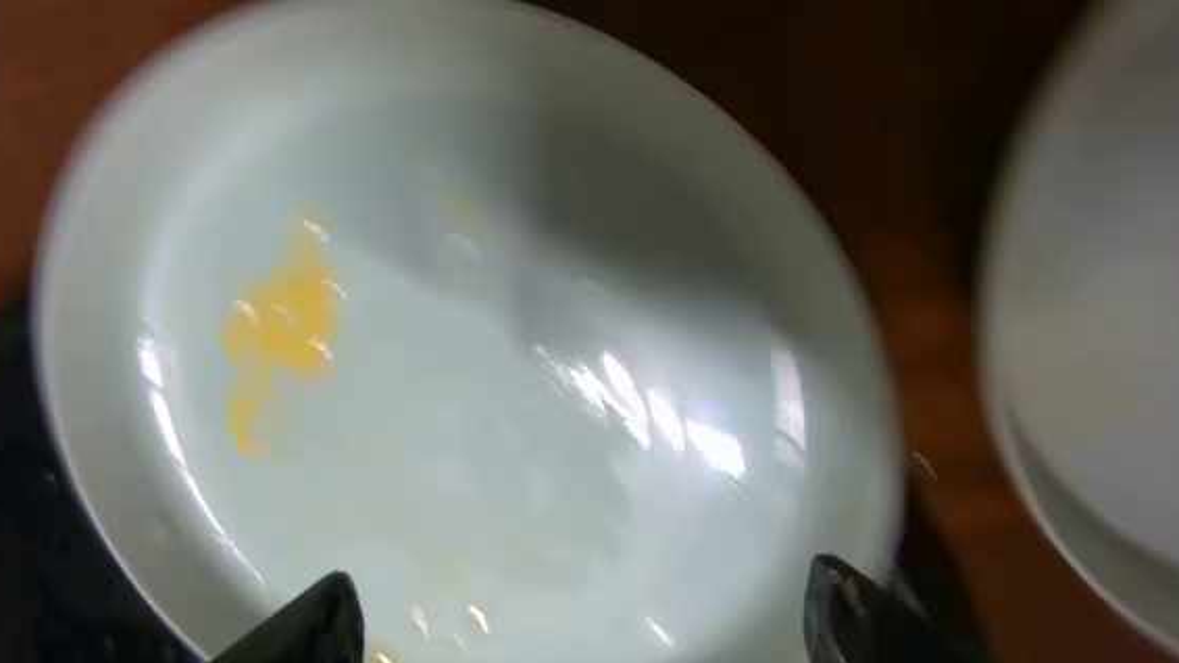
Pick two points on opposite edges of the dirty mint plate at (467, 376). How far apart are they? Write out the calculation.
Actual size ≈ 21.1 cm
Edges: (40, 375), (888, 375)
Size in the image = 888 - 40 = 848 px
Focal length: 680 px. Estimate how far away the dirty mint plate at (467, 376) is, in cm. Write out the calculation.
Distance from the camera = focal length × actual size / size in the image = 680 × 21.1 / 848 = 16.9 cm
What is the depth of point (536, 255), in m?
0.16
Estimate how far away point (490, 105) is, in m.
0.15
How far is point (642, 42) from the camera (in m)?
0.15
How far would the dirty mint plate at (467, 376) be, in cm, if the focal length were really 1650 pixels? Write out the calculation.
Distance from the camera = focal length × actual size / size in the image = 1650 × 21.1 / 848 = 41.1 cm
